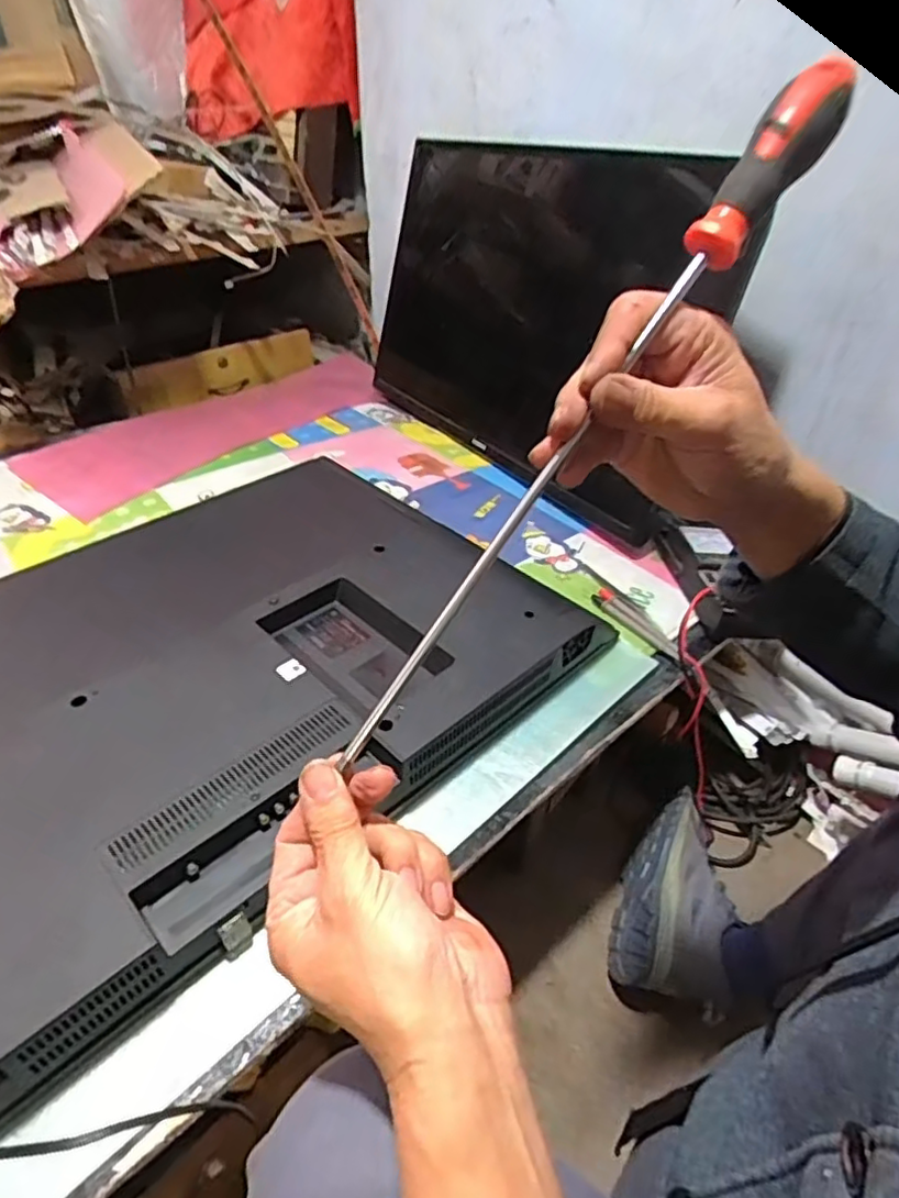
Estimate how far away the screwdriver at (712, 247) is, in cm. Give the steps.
Edge pixels: (824, 58), (349, 766)
True size across the view: about 40.1 cm
Size in the image = sqrt((824 - 349)^2 + (766 - 58)^2) = 853 px
Focal length: about 690 px
Distance from the camera = focal length * true size / size in the image = 690 * 40.1 / 853 = 32.4 cm
